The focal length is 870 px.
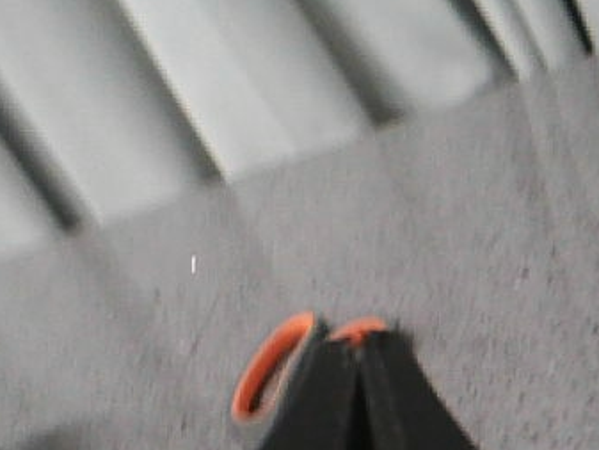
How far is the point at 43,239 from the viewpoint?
0.755 meters

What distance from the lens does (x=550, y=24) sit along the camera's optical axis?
0.606 metres

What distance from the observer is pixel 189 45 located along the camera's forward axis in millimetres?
648

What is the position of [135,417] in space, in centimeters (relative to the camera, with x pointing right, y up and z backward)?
(-7.8, -9.2, -43.8)

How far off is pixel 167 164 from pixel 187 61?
0.095 metres

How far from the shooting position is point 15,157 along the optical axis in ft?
2.455

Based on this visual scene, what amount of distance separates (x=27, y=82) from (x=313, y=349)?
400 millimetres

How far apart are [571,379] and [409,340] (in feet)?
0.282

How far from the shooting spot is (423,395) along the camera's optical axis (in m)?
0.094

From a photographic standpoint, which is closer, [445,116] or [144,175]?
[445,116]

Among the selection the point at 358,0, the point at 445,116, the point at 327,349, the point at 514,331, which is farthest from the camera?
the point at 358,0

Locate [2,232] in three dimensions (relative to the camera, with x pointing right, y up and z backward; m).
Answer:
(-0.247, -0.005, -0.756)

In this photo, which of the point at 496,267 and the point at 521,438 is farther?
the point at 496,267

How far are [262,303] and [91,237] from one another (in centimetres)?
26.8

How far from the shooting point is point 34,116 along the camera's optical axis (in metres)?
0.699

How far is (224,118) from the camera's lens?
2.216 ft

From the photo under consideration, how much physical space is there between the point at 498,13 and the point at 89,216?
383 millimetres

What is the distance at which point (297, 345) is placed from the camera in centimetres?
41.1

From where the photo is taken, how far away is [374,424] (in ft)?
0.292

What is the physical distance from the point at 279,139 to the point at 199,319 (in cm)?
21.3

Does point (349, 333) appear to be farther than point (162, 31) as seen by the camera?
No

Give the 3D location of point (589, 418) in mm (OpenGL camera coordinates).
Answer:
(98, -65, -294)

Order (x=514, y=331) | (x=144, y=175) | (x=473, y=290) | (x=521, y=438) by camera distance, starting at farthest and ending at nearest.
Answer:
(x=144, y=175), (x=473, y=290), (x=514, y=331), (x=521, y=438)
